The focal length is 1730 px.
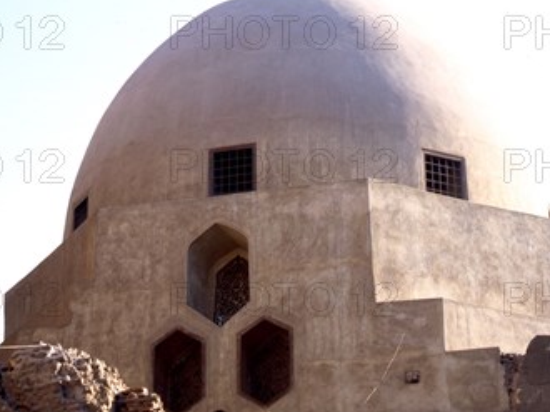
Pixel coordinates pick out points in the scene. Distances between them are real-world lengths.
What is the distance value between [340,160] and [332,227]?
39.7 inches

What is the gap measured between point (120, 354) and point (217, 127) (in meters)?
3.06

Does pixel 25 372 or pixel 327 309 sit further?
pixel 327 309

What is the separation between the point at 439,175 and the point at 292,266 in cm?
227

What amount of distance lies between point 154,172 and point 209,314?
1.91m

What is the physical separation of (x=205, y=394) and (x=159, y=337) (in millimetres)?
883

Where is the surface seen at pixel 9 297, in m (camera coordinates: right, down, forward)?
(-3.36, 1.16, 21.98)

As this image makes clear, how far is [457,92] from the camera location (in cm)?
2159

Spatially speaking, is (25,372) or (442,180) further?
(442,180)

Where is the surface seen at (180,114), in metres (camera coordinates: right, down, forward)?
(-1.16, -1.13, 21.40)

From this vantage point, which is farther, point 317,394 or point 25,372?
point 317,394

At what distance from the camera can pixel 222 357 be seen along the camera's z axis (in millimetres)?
19774

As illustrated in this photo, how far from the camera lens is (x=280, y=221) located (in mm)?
20121

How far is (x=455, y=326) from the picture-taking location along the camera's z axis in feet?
63.1

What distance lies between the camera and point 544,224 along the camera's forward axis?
20981 mm

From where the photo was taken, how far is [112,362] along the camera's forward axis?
65.5 ft

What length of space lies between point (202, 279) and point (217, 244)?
46 centimetres

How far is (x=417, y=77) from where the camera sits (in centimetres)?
2147

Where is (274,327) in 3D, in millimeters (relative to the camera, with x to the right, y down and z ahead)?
(-10, 1394, 19825)

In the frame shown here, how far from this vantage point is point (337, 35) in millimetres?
21941

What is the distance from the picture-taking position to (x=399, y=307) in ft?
63.3
